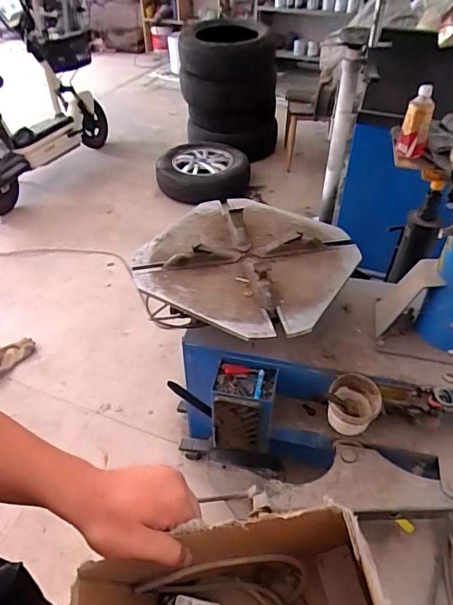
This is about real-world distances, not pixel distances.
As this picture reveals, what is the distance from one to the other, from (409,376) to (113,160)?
80.87 inches

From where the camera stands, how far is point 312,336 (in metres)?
1.212

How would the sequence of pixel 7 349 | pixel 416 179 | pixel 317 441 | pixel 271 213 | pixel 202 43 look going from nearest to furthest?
pixel 317 441
pixel 271 213
pixel 416 179
pixel 7 349
pixel 202 43

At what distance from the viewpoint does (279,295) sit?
43.39 inches

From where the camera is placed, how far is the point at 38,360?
5.642 ft

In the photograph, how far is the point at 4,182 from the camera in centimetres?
220.3

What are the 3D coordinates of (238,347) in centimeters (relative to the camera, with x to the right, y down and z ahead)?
(3.1, 11.5, 119.0)

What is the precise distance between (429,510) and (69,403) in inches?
45.95

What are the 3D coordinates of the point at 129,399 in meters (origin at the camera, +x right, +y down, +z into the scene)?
(-0.335, 0.335, 1.596)

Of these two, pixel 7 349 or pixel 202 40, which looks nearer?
pixel 7 349

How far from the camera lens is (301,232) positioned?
3.879 ft

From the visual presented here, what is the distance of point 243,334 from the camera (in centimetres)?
99.3

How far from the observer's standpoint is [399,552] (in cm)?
129.1

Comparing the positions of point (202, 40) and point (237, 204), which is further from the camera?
point (202, 40)

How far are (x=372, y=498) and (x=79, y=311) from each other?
4.335 ft

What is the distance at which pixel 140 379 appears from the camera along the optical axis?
1.646m

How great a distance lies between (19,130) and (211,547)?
2300 mm

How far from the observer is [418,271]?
3.845ft

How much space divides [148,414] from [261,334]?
2.415ft

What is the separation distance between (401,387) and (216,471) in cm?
50.6

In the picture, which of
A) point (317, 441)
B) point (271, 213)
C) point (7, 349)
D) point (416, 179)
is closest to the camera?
point (317, 441)

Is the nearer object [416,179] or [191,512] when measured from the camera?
[191,512]

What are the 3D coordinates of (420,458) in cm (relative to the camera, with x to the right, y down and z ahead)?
(47.9, 38.5, 113.7)
